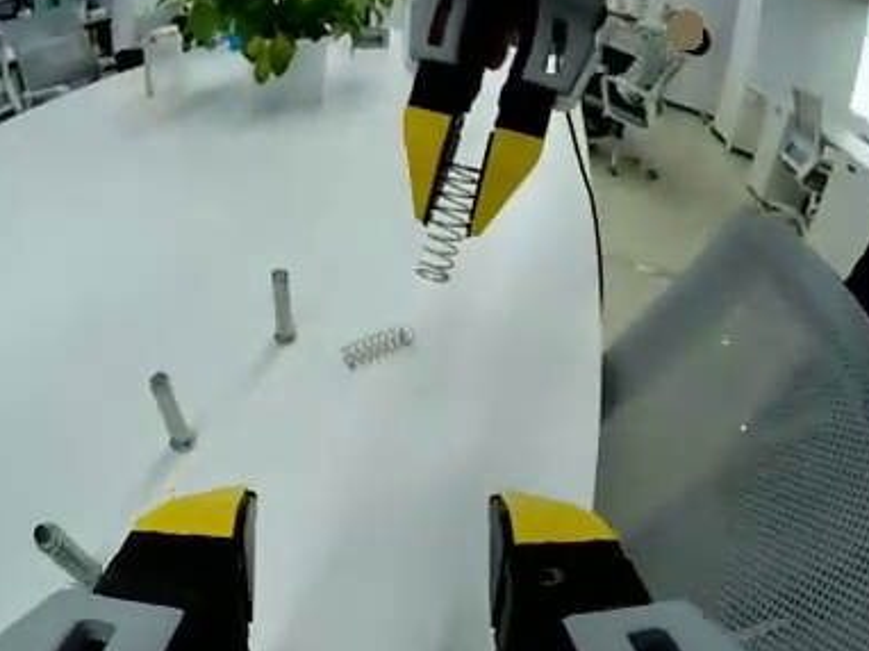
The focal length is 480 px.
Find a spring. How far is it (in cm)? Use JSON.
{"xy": [456, 196], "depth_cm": 19.8}
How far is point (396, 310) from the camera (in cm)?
37.5
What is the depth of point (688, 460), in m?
0.261
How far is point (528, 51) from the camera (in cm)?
17.6
